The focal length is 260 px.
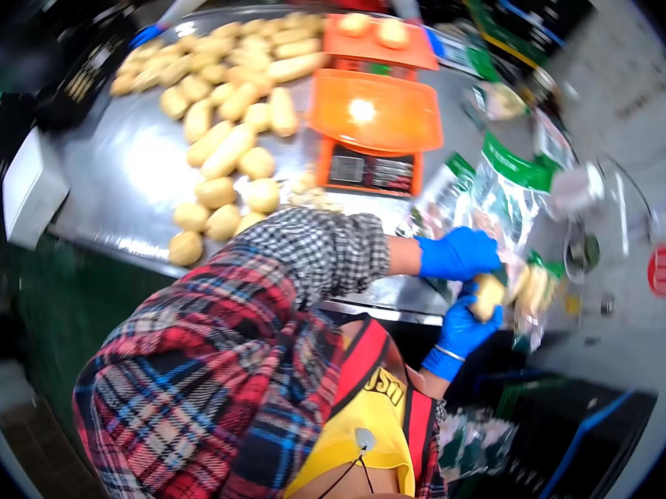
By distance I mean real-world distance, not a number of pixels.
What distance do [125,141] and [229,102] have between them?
403 mm

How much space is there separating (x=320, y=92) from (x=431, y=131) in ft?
0.877

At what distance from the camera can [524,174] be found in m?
0.422

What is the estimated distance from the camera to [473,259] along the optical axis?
1.097ft

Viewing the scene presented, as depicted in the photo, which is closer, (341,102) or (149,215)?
(341,102)

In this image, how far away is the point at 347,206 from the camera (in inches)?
23.09

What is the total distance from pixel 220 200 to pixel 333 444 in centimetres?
52.4

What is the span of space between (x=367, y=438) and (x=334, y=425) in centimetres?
4.9

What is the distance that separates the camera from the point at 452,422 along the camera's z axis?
436mm

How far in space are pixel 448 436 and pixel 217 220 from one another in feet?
2.339

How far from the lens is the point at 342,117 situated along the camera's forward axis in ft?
1.666

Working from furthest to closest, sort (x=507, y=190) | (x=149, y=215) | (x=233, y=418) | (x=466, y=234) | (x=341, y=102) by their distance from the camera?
1. (x=149, y=215)
2. (x=341, y=102)
3. (x=507, y=190)
4. (x=466, y=234)
5. (x=233, y=418)

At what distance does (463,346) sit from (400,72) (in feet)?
2.291

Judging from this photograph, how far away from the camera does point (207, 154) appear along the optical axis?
536 millimetres

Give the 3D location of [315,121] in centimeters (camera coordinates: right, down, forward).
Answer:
(-3.6, -27.5, 50.1)

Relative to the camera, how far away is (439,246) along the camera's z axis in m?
0.353

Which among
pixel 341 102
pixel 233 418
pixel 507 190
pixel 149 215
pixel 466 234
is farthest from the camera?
pixel 149 215

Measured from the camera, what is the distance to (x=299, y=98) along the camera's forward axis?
0.619m

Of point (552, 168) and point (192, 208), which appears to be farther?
point (552, 168)

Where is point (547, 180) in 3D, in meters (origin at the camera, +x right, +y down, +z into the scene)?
(0.467, -0.148, 0.396)

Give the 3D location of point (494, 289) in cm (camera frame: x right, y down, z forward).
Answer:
(27.9, 7.0, 37.7)

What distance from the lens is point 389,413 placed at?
0.699 ft

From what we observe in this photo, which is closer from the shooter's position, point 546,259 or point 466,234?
point 466,234
